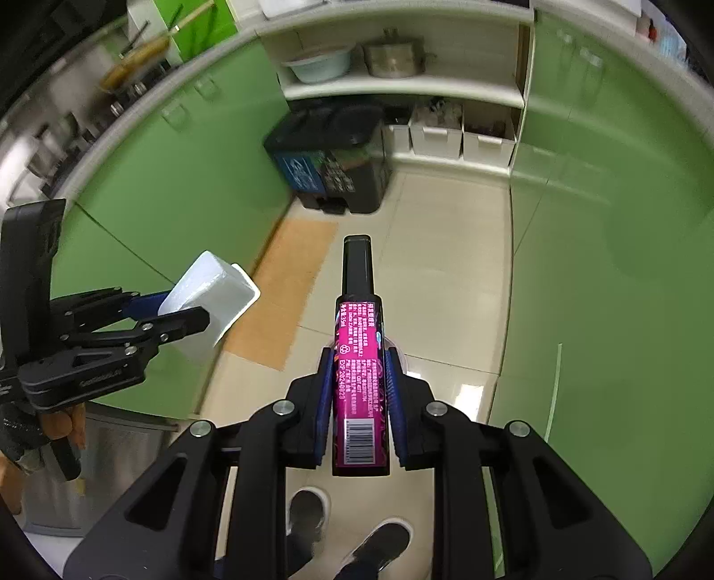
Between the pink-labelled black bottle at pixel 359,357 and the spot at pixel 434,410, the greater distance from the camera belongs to the pink-labelled black bottle at pixel 359,357.
